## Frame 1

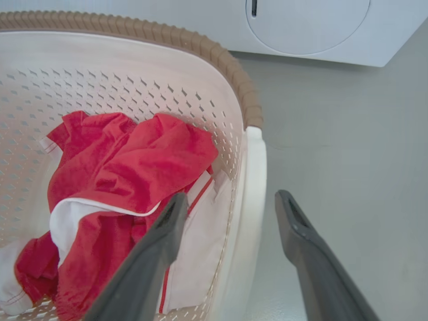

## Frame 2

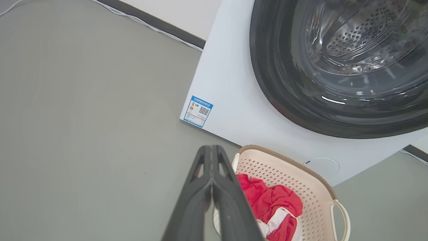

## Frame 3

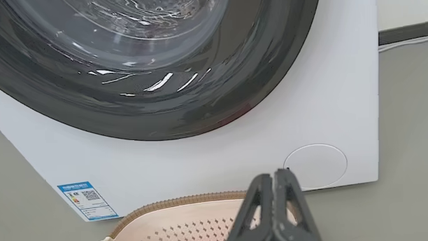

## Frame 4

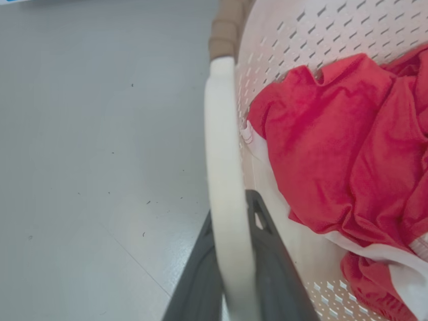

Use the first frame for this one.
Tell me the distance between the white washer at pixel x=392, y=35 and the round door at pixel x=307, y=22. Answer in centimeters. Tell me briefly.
7.4 cm or so.

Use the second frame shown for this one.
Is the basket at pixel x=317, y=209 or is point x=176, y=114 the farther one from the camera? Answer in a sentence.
Point x=176, y=114 is the farther one.

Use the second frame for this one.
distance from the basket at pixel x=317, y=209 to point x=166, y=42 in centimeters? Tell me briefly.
92.4 cm

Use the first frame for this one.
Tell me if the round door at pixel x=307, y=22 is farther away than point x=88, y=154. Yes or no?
no

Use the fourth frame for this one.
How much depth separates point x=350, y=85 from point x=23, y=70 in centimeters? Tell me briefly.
Something like 4.1 cm.

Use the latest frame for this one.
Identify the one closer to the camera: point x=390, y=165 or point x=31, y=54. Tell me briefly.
Point x=390, y=165, it seems.

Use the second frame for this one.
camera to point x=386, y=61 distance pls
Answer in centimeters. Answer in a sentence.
I'd say 44.2 cm.

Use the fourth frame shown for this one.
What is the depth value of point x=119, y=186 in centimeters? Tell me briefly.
24.0 cm, roughly.

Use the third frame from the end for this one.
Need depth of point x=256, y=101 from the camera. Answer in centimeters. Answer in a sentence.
The camera is 55.5 cm from point x=256, y=101.

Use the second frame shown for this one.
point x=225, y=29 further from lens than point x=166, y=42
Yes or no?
no

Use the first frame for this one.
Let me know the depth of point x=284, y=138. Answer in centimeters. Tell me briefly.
Estimated at 25.6 cm.

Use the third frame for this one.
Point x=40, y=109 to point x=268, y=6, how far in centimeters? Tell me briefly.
36.0 cm

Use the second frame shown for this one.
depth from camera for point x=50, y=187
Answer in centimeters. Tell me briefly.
Roughly 44.0 cm.

